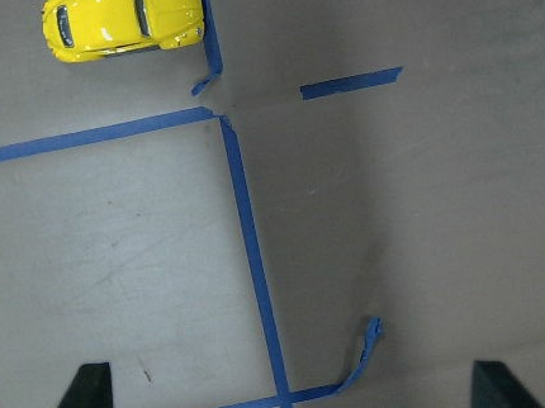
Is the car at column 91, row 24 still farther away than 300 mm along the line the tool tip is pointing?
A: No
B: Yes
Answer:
A
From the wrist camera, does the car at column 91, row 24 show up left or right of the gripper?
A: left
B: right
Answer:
A
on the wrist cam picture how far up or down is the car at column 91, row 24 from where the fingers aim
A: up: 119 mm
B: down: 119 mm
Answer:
A
